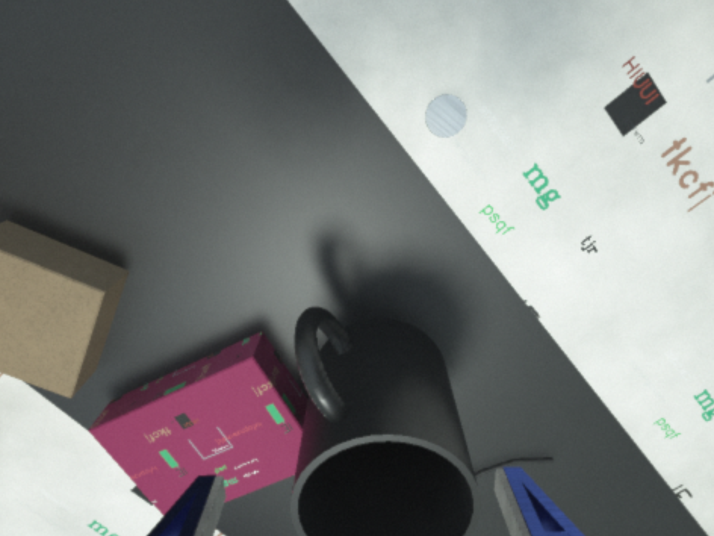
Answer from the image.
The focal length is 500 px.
What's the camera's distance to the coin at pixel (445, 115) (centimetres)? A rough figure will do. Number only. 24
What's the camera's distance to the box at pixel (209, 424) (centimetres)? A rough figure will do. Number only. 27
What's the camera's distance to the mug at pixel (381, 482) (centimetres)? A rough figure will do. Number only. 27
What's the camera's distance to the spot at pixel (365, 412) (centimetres)? A rough figure will do. Number only. 21
What's the camera's distance to the spot at pixel (372, 371) (centimetres)? A rough figure will do. Number only. 23
What's the camera's distance to the spot at pixel (471, 259) (centimetres)? A rough figure will do. Number only. 27
What's the z-distance of the spot at pixel (186, 9) from the camera (centimetres)? A rough figure will do. Number only. 23
Distance, the coin at pixel (445, 115) to the mug at pixel (381, 482) (centimetres)? A rough figure will do. Number only. 19
